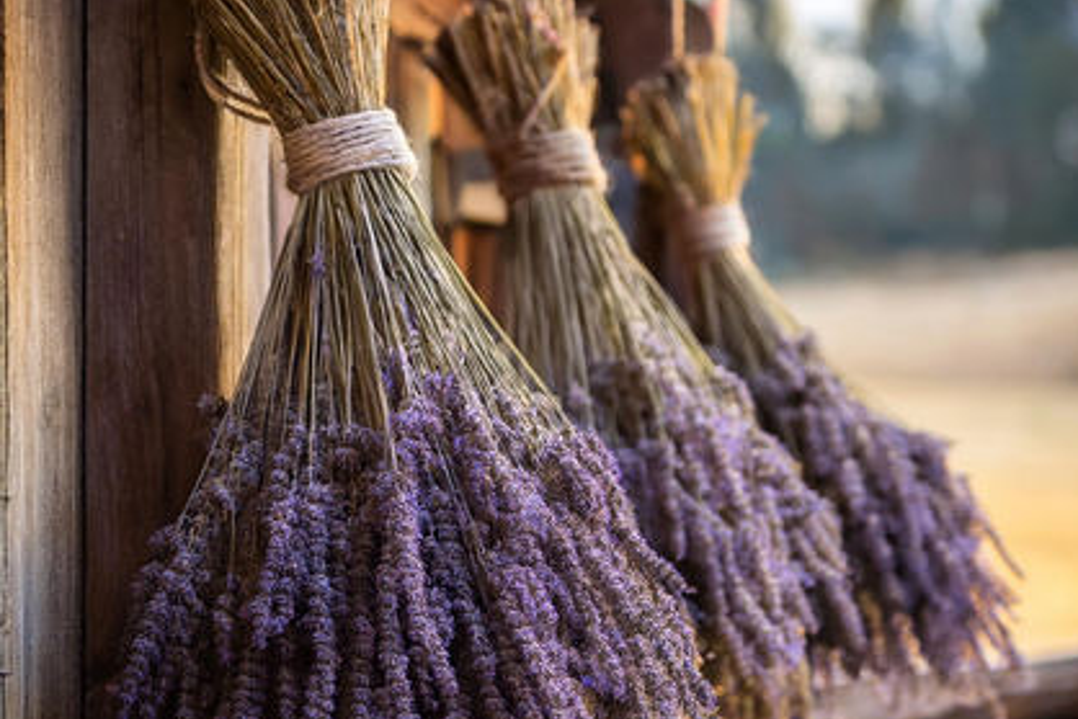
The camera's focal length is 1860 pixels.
The longest visible dimension of the twine wrap at column 346, row 148 is 0.048 metres.
The distance between the lens and the hanging bundle of herbs at column 401, row 498 is 0.706 metres.
The direct distance between the twine wrap at column 346, row 148 and the hanging bundle of herbs at column 401, row 498 works out to 0.162 metres.
